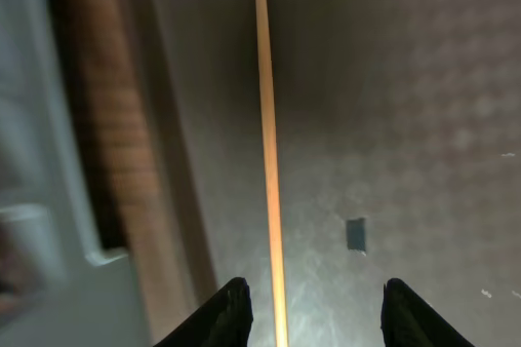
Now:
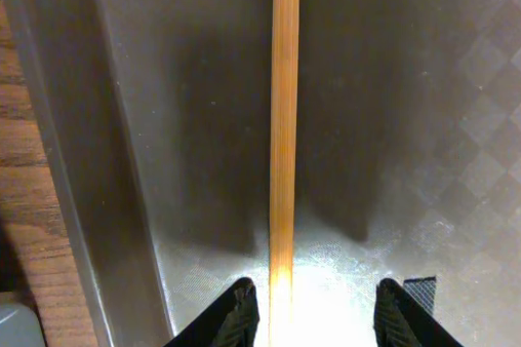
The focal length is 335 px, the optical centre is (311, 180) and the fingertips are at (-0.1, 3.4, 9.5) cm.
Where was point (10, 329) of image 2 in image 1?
[116, 269]
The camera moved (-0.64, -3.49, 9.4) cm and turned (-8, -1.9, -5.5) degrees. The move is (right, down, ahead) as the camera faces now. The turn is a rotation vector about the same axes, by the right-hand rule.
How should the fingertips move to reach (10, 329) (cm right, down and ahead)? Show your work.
Match in image 1: (116, 269)
Lens distortion: small
Without the rotation = (116, 269) rotated by (8, 1.9, 5.5) degrees = (130, 202)
Disparity in y = 202 − 329 = -127 px
Pixels from centre = 202 − 180 = 22 px
Depth = (focal length × move down − pixels from centre × move ahead) ÷ disparity = (335 × (-3.49) − 22 × 9.4) ÷ (-127) = (-1169.15 − 206.8) ÷ (-127) = -1375.95 ÷ (-127) = 10.8 cm
Right of the camera = (x − centre x) × depth ÷ focal length = (10 − 311) × 10.8 ÷ 335 = -9.7 cm
Down from the camera = (y − centre y) × depth ÷ focal length = (329 − 180) × 10.8 ÷ 335 = 4.8 cm
Offset = (right, down, depth) − fingertips = (-9.7, 4.8, 10.8) − (-0.1, 3.4, 9.5) = (-9.6, 1.4, 1.3) cm
Between the fingers? no
